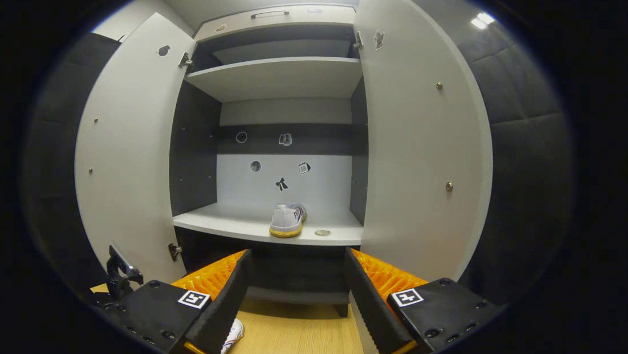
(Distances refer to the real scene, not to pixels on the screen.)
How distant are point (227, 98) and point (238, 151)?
22.6 cm

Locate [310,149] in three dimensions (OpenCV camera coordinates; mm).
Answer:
(-9, -103, 589)

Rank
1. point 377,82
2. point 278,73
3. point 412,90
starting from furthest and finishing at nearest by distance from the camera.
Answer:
point 278,73
point 377,82
point 412,90

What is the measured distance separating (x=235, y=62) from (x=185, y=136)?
37.1cm

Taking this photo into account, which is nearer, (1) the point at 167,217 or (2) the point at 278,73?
(1) the point at 167,217

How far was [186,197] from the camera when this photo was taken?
0.430 metres

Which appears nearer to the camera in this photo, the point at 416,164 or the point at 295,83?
the point at 416,164

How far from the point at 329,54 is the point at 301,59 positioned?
0.224 m

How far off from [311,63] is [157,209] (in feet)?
1.775

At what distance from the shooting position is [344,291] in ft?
1.312

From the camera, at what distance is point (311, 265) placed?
1.772 feet

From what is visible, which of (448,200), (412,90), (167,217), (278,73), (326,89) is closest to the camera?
(448,200)

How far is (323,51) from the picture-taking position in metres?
0.469

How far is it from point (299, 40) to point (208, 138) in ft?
1.548

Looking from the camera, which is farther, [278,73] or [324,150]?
[324,150]

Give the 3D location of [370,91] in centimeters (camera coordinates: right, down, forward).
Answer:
(11.1, -18.2, 30.0)

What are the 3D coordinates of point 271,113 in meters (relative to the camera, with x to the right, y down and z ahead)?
(-0.143, -0.247, 0.581)

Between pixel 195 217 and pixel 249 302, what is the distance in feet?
1.201

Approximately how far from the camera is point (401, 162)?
21.1 centimetres

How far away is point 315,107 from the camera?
22.78 inches

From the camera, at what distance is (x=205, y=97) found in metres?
0.469

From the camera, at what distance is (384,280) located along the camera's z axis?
3.57 inches

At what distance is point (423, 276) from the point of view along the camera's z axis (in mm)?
130
